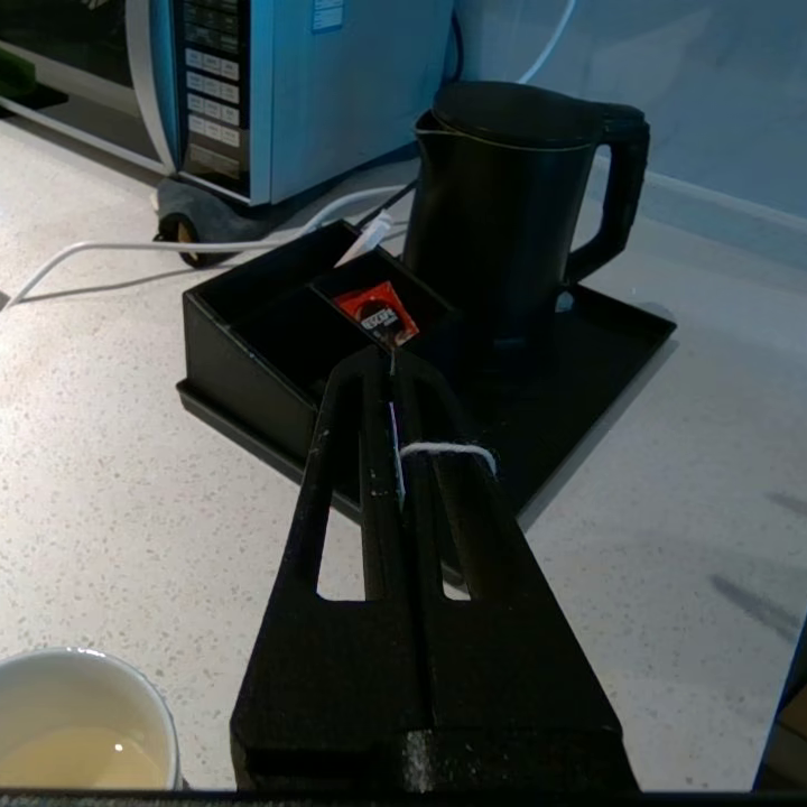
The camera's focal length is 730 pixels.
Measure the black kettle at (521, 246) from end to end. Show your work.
True size ≈ 18.3 cm
Endpoints: (512, 344), (536, 88)
Apparent size = √((536 - 512)² + (344 - 88)²) = 257 px
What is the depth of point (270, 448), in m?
0.47
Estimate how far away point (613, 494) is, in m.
0.49
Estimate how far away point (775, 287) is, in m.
0.70
